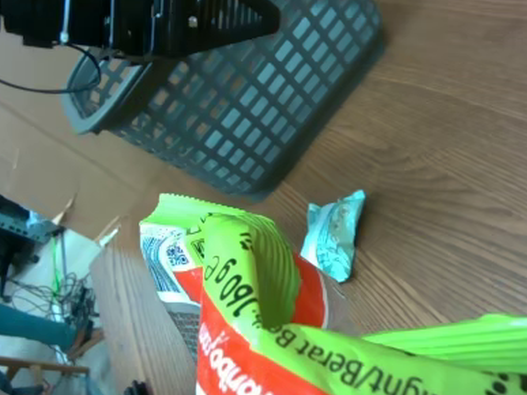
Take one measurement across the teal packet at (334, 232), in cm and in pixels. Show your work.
True size ≈ 5.4 cm
Edges: (308, 227), (354, 236)
Apparent size = √((354 - 308)² + (236 - 227)²) = 47 px
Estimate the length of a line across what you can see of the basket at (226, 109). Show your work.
True size ≈ 37.0 cm
Edges: (148, 150), (377, 10)
Apparent size = √((377 - 148)² + (150 - 10)²) = 268 px
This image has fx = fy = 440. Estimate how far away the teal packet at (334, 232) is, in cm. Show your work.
Distance = focal length × true size / apparent size = 440 × 5.4 / 47 = 50.6 cm
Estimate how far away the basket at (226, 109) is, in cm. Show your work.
Distance = focal length × true size / apparent size = 440 × 37.0 / 268 = 60.7 cm
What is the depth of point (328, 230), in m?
0.505
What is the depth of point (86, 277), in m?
2.924
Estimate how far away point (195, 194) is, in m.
0.822
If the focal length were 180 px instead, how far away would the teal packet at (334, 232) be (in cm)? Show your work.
Distance = focal length × true size / apparent size = 180 × 5.4 / 47 = 20.7 cm
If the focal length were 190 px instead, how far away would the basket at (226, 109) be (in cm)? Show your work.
Distance = focal length × true size / apparent size = 190 × 37.0 / 268 = 26.2 cm
